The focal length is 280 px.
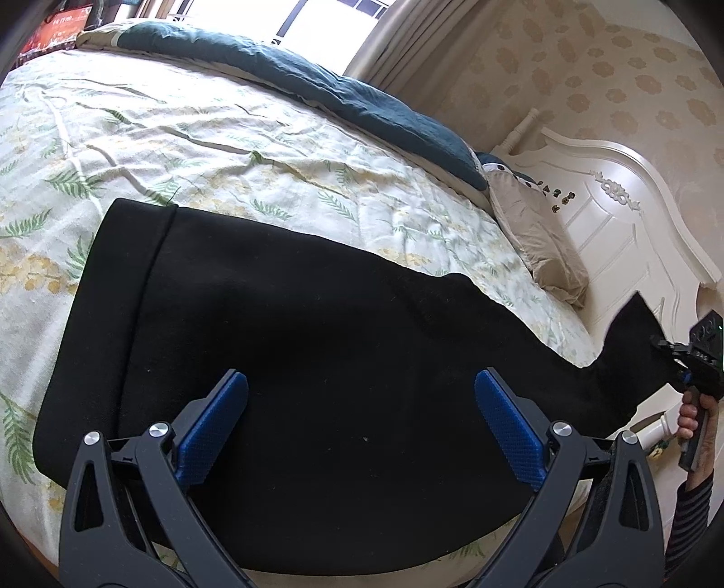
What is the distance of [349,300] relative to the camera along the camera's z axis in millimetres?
168

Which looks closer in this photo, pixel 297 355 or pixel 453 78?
pixel 297 355

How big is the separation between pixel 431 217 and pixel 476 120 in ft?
4.497

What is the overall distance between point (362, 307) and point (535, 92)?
5.974 ft

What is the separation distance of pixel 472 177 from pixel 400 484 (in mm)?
888

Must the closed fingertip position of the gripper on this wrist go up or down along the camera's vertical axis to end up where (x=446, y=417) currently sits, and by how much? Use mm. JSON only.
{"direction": "down", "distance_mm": 44}

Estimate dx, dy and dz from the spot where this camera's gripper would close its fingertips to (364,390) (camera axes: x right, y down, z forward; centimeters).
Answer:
(0.2, 1.6, 0.9)

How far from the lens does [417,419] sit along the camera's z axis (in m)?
0.146

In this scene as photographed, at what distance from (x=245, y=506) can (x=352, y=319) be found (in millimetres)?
115

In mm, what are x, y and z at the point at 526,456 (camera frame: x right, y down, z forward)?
(51, 51, 64)

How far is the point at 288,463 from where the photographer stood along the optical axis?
96mm

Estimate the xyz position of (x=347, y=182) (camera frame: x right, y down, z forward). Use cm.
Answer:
(-2.0, -15.1, 36.0)

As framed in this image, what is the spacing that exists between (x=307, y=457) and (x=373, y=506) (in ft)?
0.133

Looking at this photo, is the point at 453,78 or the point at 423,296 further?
the point at 453,78

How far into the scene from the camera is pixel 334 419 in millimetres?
121

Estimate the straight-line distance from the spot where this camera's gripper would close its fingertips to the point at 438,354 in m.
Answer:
0.084

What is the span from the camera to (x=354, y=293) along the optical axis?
174mm

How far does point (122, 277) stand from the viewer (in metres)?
0.092

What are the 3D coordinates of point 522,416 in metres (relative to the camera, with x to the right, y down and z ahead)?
(0.055, 0.042, 0.076)

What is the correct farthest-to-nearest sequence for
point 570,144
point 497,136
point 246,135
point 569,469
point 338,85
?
point 497,136 → point 570,144 → point 338,85 → point 246,135 → point 569,469

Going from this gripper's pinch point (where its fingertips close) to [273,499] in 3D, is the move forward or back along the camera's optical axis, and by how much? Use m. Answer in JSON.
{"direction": "back", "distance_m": 0.048}

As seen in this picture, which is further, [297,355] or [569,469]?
[297,355]

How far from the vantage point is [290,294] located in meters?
0.144

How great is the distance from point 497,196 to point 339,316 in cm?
85.3

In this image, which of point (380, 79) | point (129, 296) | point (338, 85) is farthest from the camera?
point (380, 79)

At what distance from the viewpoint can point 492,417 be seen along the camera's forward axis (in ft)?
0.316

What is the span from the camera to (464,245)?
18.51 inches
